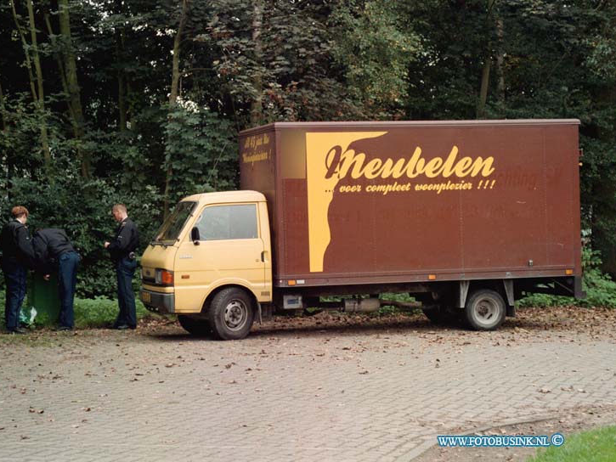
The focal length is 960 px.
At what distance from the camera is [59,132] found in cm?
2318

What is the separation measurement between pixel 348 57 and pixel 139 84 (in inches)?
287

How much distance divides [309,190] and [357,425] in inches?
263

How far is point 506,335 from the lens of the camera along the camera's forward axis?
1532cm

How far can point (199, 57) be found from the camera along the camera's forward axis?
77.0 ft

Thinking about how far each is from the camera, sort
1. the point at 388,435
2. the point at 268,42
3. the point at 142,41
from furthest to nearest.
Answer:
the point at 142,41 > the point at 268,42 > the point at 388,435

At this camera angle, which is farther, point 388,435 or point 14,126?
point 14,126

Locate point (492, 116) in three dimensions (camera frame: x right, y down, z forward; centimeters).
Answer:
(488, -303, 2533)

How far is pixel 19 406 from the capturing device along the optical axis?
9.52 meters

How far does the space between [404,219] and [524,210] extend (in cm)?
205

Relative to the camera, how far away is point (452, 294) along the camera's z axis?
52.0 feet

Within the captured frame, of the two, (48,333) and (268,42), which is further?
(268,42)

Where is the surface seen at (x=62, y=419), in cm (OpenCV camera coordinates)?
(-227, 175, 881)

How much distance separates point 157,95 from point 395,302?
1205cm

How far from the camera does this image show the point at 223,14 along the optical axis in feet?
69.6

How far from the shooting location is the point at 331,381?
10744 millimetres

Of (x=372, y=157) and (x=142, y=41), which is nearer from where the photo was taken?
(x=372, y=157)

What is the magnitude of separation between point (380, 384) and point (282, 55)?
1192 centimetres

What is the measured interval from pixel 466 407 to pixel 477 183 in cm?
665

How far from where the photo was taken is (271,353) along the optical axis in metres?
13.1

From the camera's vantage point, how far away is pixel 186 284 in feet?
47.1

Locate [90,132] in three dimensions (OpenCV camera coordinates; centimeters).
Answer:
(-568, -256, 2492)

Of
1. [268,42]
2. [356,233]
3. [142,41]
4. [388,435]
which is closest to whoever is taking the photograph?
[388,435]
